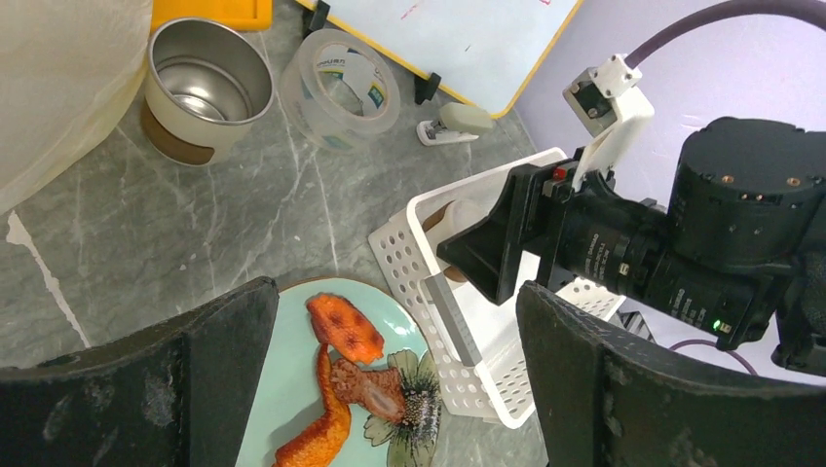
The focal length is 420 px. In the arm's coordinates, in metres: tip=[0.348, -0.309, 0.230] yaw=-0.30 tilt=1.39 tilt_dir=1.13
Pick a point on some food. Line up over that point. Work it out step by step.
Food: at (342, 328)
Where the gripper would land: (223, 361)
Gap right in the picture ≈ 0.077 m
Gap up in the picture ≈ 0.032 m
Picture right, in the arm's axes = (cos(yaw), sin(yaw)) = (cos(-0.30), sin(-0.30)) = (0.955, -0.296)
Picture up, in the arm's axes = (-sin(yaw), cos(yaw)) = (0.296, 0.955)
Move = gap right · picture right + gap up · picture up = 0.077 · (0.955, -0.296) + 0.032 · (0.296, 0.955) = (0.083, 0.008) m
Target = tip + move = (0.348, -0.309) + (0.083, 0.008) = (0.431, -0.301) m
Length of the move = √(0.083² + 0.008²) = 0.083 m
Lined up already (within 0.02 m)? 0.083 ≥ 0.02, so no
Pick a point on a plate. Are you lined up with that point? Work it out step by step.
Plate: at (287, 408)
Where the gripper would land: (223, 361)
Gap right in the picture ≈ 0.053 m
Gap up in the picture ≈ -0.028 m
Picture right, in the arm's axes = (cos(yaw), sin(yaw)) = (cos(-0.30), sin(-0.30)) = (0.955, -0.296)
Picture up, in the arm's axes = (-sin(yaw), cos(yaw)) = (0.296, 0.955)
Move = gap right · picture right + gap up · picture up = 0.053 · (0.955, -0.296) + (-0.028) · (0.296, 0.955) = (0.042, -0.042) m
Target = tip + move = (0.348, -0.309) + (0.042, -0.042) = (0.390, -0.351) m
Length of the move = √(0.042² + (-0.042)²) = 0.059 m
Lined up (within 0.02 m)? 0.059 ≥ 0.02, so no
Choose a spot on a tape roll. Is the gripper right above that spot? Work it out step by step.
Tape roll: at (328, 106)
Where the gripper would land: (223, 361)
Gap right in the picture ≈ 0.030 m
Gap up in the picture ≈ 0.215 m
Picture right, in the arm's axes = (cos(yaw), sin(yaw)) = (cos(-0.30), sin(-0.30)) = (0.955, -0.296)
Picture up, in the arm's axes = (-sin(yaw), cos(yaw)) = (0.296, 0.955)
Move = gap right · picture right + gap up · picture up = 0.030 · (0.955, -0.296) + 0.215 · (0.296, 0.955) = (0.092, 0.196) m
Target = tip + move = (0.348, -0.309) + (0.092, 0.196) = (0.440, -0.113) m
Length of the move = √(0.092² + 0.196²) = 0.217 m
Lined up (within 0.02 m)? 0.217 ≥ 0.02, so no
